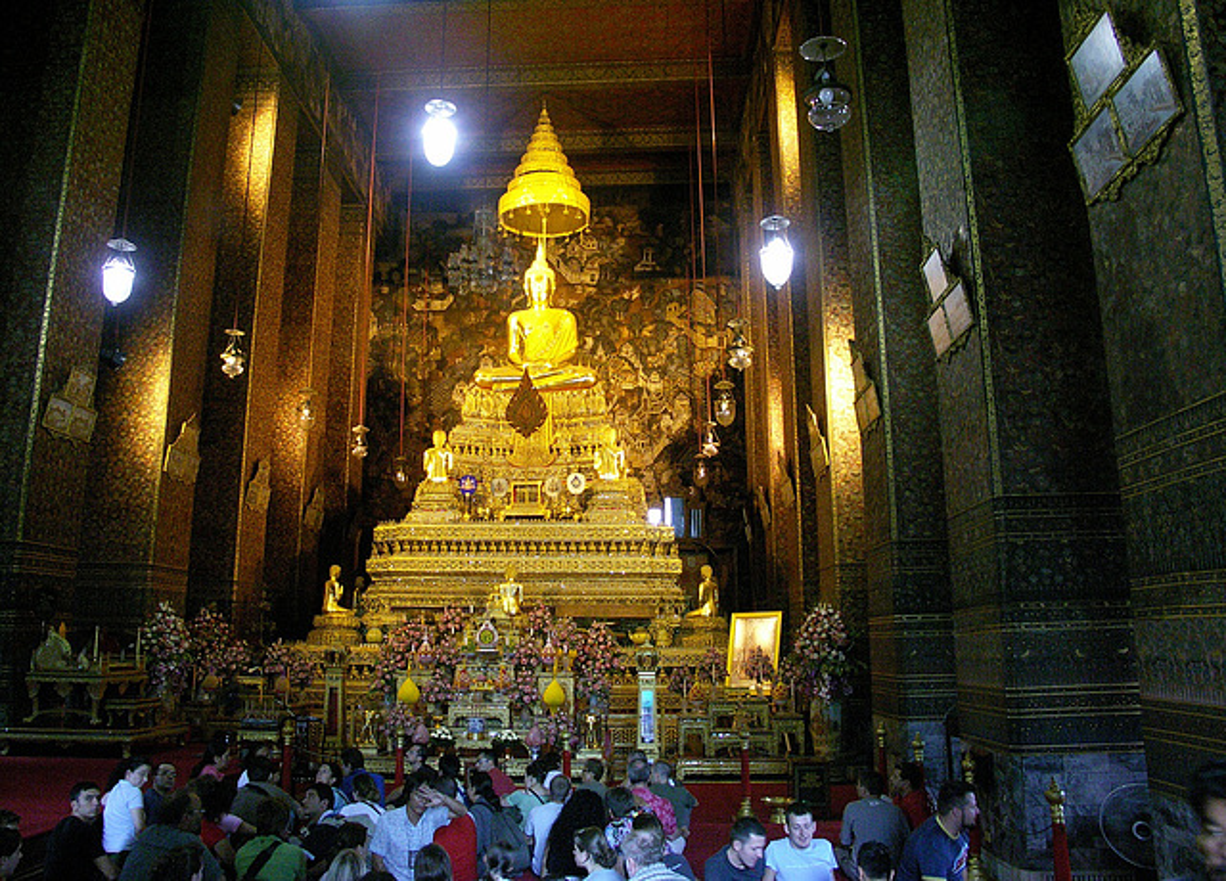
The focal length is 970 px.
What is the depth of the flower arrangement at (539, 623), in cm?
911.7
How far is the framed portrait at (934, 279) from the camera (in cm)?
588.1
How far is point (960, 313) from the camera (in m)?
5.539
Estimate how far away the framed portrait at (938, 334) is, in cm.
599.2
